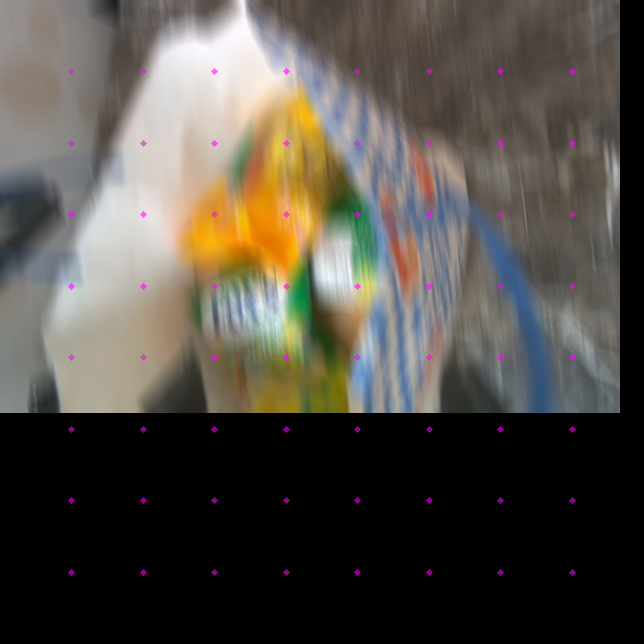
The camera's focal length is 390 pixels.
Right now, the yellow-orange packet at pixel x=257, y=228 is 170 millimetres from the gripper tips.
